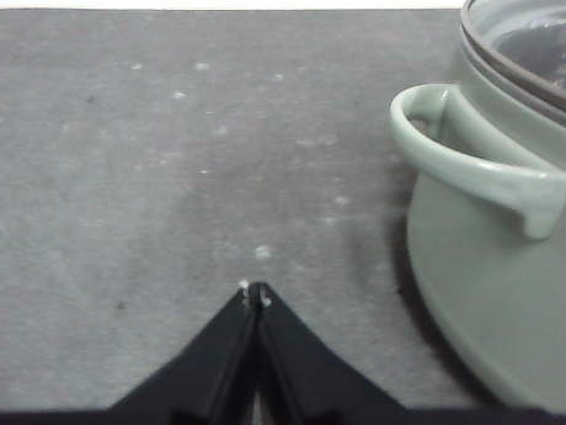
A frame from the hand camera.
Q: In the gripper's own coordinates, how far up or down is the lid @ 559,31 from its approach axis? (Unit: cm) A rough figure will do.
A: Shift 5 centimeters up.
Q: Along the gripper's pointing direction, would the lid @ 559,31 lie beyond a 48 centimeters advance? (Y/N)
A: N
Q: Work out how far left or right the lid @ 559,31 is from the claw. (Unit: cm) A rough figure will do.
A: Probably 16 centimeters to the right.
